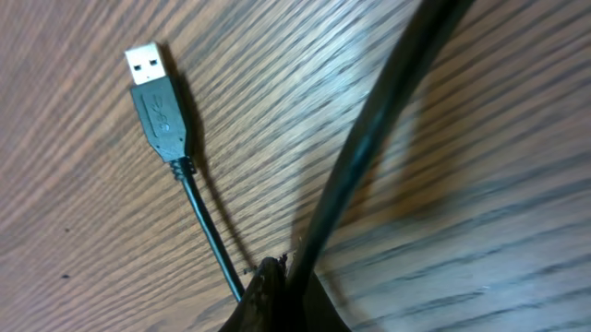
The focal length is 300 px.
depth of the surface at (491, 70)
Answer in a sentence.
Seen from the camera, the surface at (491, 70) lies at a depth of 7.4 cm.
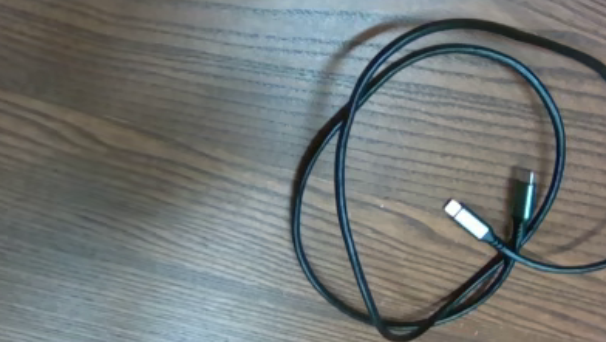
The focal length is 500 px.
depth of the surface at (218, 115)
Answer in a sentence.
Seen from the camera, the surface at (218, 115) lies at a depth of 26.7 cm.
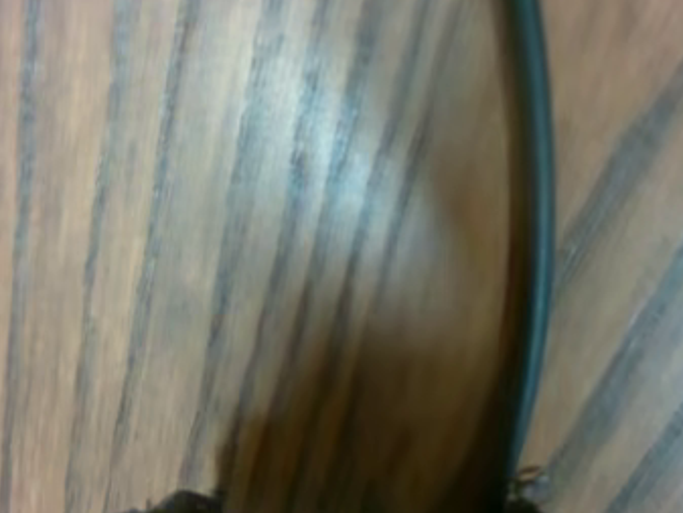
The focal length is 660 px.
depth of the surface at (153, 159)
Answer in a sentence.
Seen from the camera, the surface at (153, 159) lies at a depth of 9.2 cm.
